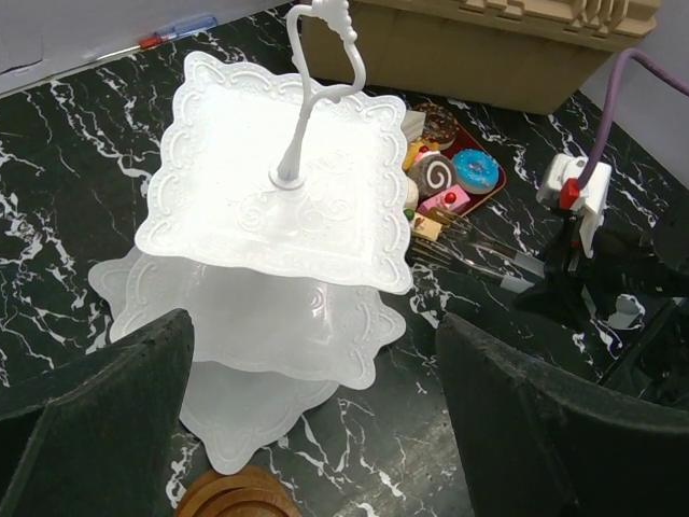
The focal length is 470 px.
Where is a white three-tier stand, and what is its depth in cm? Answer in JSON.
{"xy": [272, 237], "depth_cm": 25.8}
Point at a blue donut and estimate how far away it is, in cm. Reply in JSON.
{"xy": [475, 164], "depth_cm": 59.1}
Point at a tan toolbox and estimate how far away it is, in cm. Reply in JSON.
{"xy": [501, 53], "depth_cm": 61.5}
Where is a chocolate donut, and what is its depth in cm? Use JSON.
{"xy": [440, 124], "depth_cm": 63.6}
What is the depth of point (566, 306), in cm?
44.7
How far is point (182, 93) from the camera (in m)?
0.28
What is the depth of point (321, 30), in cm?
58.7
